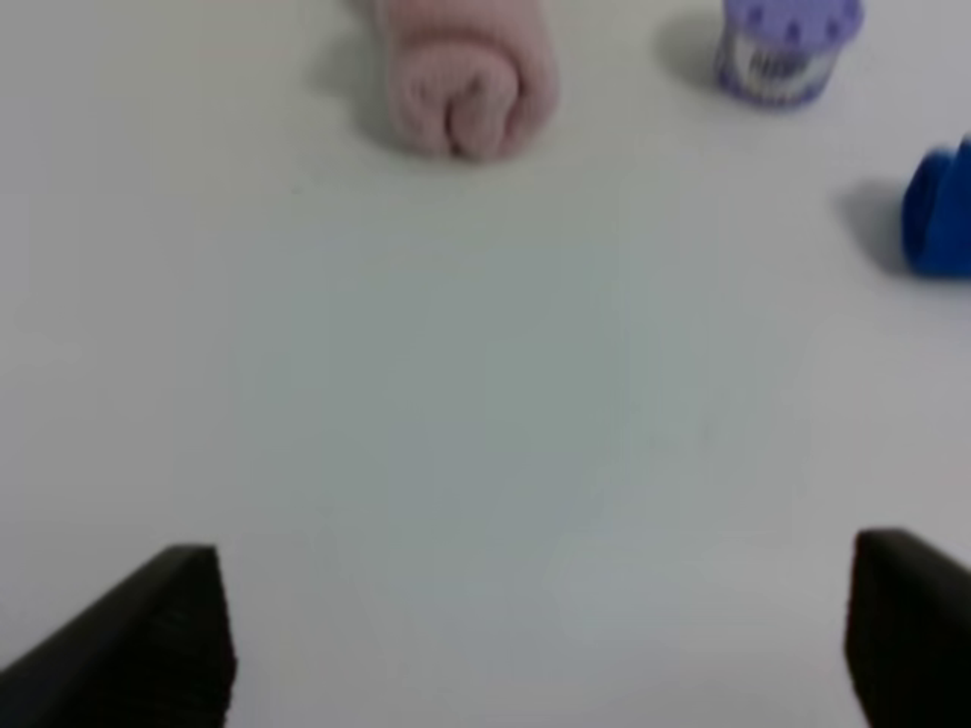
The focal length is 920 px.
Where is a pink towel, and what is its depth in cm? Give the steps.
Location: (474, 84)
Edge pixels: (389, 79), (557, 79)
Span in pixels = 557 - 389 = 168 px
Real span ≈ 8.5 cm
Depth = focal length · real span / span in pixels = 920 · 8.5 / 168 = 46.5 cm
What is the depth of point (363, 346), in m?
0.42
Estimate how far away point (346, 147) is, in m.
0.50
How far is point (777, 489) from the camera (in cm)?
39.0
